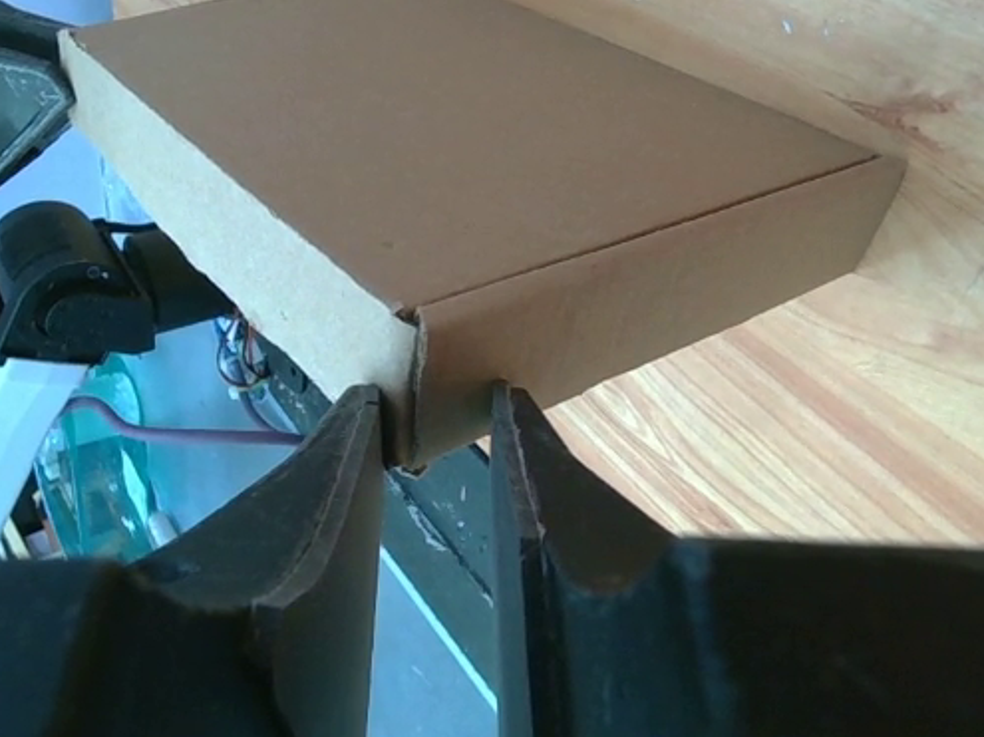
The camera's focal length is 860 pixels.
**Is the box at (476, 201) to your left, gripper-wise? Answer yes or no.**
no

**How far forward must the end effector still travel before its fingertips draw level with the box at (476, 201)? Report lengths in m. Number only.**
0.04

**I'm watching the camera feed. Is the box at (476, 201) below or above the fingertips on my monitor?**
above

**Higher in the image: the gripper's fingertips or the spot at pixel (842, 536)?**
the gripper's fingertips

